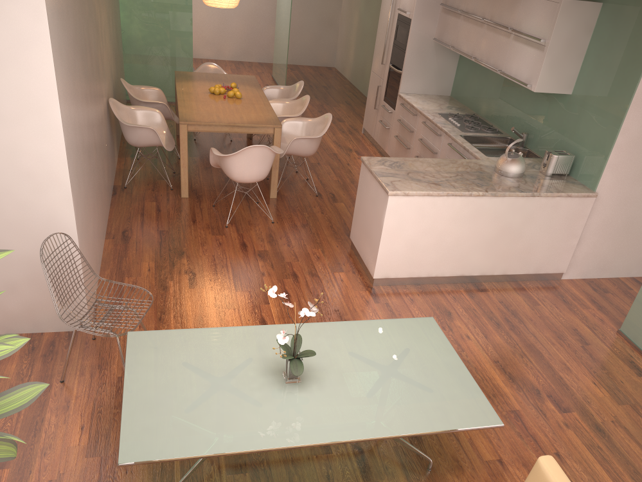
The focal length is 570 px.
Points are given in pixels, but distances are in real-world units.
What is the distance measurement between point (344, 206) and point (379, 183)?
1673mm

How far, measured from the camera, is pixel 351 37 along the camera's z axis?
11583 mm

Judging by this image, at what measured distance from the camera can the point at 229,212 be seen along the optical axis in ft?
19.3

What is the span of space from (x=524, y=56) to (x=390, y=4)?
9.32ft

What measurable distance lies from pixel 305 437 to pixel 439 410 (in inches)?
29.0

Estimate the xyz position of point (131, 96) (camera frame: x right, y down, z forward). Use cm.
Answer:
(-215, -163, 661)

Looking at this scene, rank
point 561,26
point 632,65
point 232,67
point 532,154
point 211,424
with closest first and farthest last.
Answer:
point 211,424
point 632,65
point 561,26
point 532,154
point 232,67

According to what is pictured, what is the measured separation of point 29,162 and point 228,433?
2.01 metres

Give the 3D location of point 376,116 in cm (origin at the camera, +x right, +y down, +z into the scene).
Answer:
(78, -173, 817)

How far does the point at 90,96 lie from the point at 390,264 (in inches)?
109

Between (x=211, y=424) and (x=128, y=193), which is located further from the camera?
(x=128, y=193)

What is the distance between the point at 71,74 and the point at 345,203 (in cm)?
333

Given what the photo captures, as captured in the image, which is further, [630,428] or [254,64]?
[254,64]

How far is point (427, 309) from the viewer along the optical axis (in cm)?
470

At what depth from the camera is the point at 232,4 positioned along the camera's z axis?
593 cm

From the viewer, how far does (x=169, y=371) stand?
289 cm

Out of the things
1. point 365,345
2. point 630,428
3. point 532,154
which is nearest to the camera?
point 365,345

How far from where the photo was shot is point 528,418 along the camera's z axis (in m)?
3.68

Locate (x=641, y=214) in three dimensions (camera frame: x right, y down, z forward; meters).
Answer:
(2.93, -0.24, 5.26)

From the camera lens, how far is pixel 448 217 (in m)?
4.74

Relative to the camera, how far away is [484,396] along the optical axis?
2.99 m

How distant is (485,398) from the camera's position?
2980 mm

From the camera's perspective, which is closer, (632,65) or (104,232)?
(632,65)
